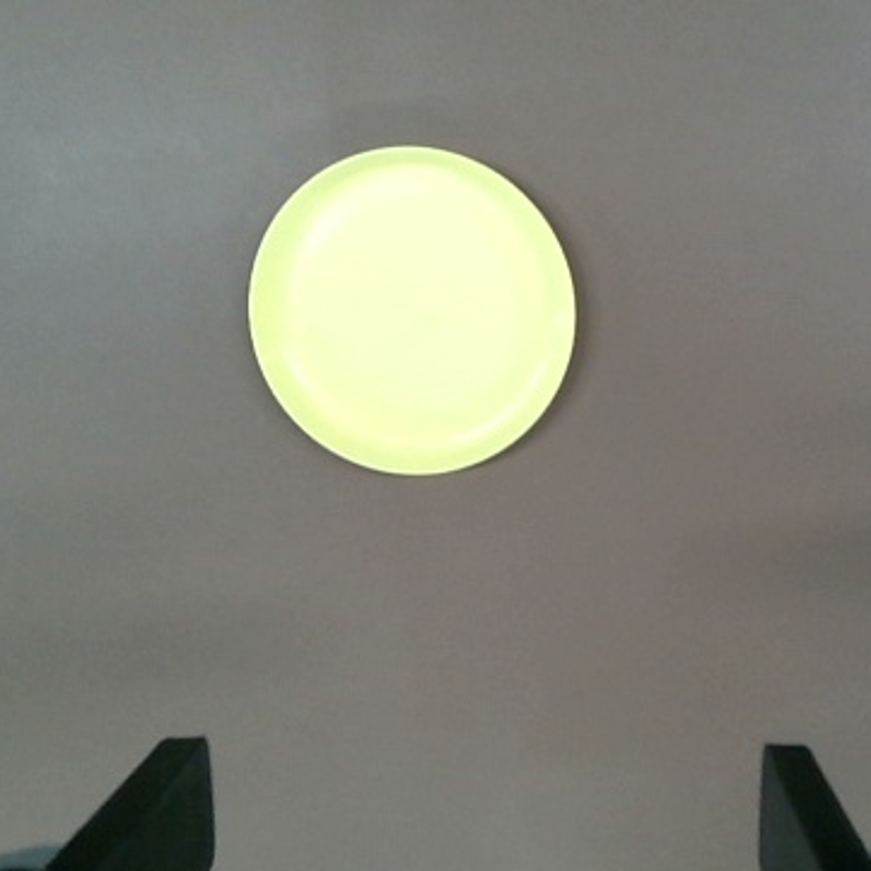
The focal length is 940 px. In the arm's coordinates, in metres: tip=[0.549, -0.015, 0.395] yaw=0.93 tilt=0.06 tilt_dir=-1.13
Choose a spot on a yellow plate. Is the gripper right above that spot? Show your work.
Yellow plate: pixel (411, 302)
Spot straight below the gripper: (553, 416)
Error right in the image ≈ -0.080 m
Error up in the image ≈ 0.067 m
Image right, in the arm's axes = (cos(yaw), sin(yaw)) = (cos(0.93), sin(0.93)) = (0.598, 0.802)
Image up, in the arm's axes = (-sin(yaw), cos(yaw)) = (-0.802, 0.598)
Move = error right * image right + error up * image up = -0.080 * (0.598, 0.802) + 0.067 * (-0.802, 0.598) = (-0.102, -0.024) m
New position = tip + move = (0.549, -0.015) + (-0.102, -0.024) = (0.447, -0.039) m
Length of the move = sqrt((-0.102)^2 + (-0.024)^2) = 0.105 m
Lined up (within 0.02 m)? 0.105 >= 0.02, so no
